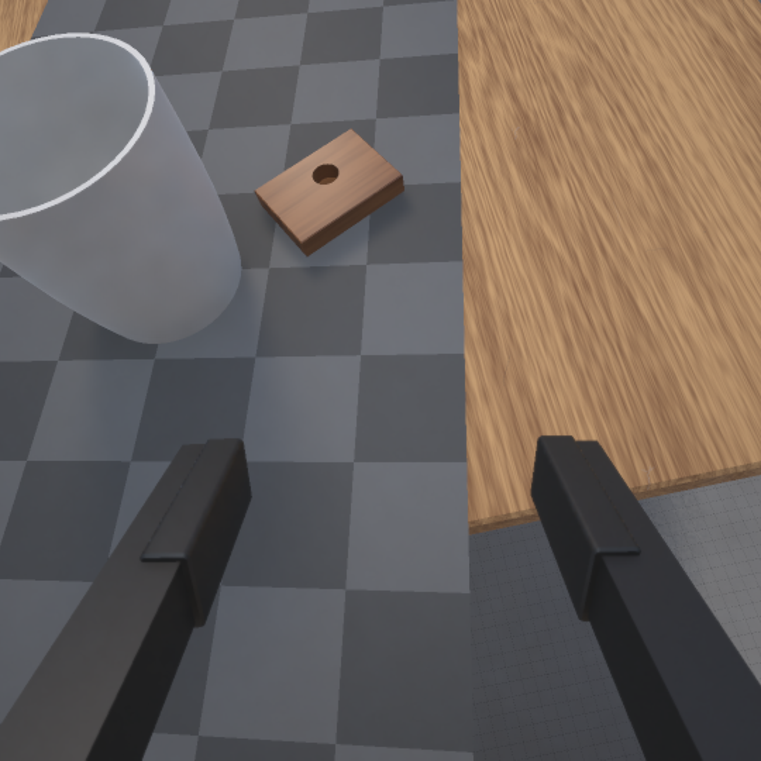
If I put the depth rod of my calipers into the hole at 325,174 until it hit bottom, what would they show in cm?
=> 1 centimetre
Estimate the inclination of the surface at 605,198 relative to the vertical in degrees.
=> 90 degrees
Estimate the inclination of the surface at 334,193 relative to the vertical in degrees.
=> 90 degrees
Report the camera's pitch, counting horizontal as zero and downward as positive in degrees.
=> 66 degrees
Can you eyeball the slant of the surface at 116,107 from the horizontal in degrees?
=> 88 degrees
